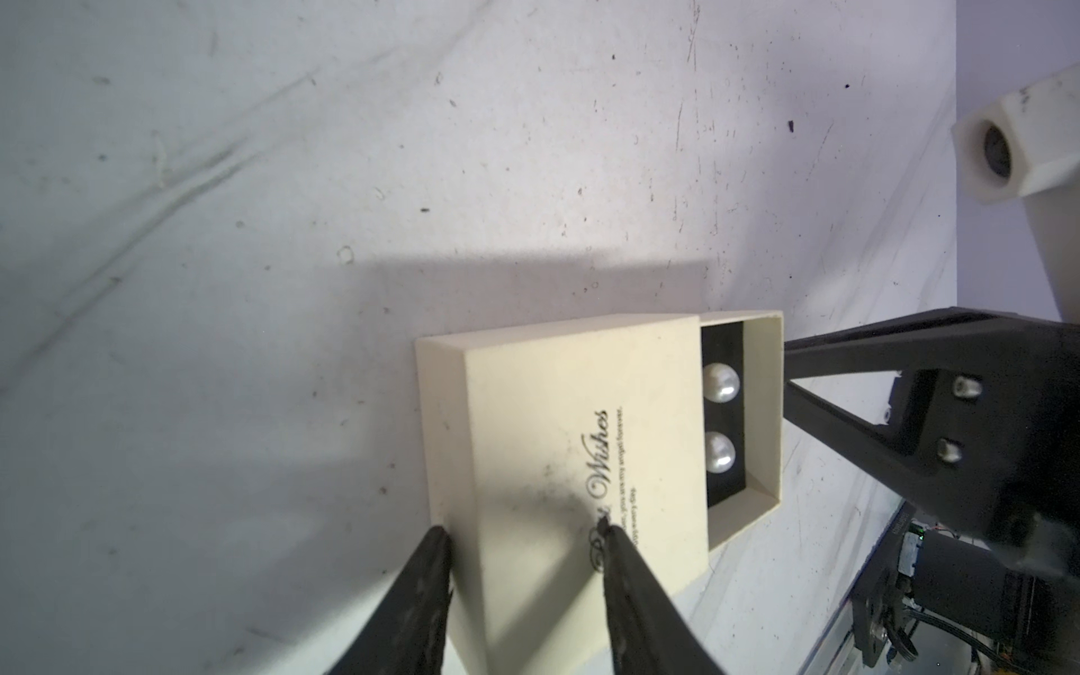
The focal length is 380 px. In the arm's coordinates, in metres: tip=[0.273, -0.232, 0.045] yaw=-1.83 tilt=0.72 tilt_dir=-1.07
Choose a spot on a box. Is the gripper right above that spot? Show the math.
Box: at (564, 411)
Where the gripper would land: (533, 547)
Gap right in the image ≈ 0.005 m
Gap up in the image ≈ 0.032 m
Image right, in the arm's axes = (cos(yaw), sin(yaw)) = (cos(-1.83), sin(-1.83)) = (-0.256, -0.967)
Image up, in the arm's axes = (-sin(yaw), cos(yaw)) = (0.967, -0.256)
Move = gap right × image right + gap up × image up = 0.005 × (-0.256, -0.967) + 0.032 × (0.967, -0.256) = (0.030, -0.013) m
Target = tip + move = (0.273, -0.232) + (0.030, -0.013) = (0.303, -0.245) m
Length of the move = √(0.030² + (-0.013)²) = 0.033 m
Lined up (within 0.02 m)? 0.033 ≥ 0.02, so no
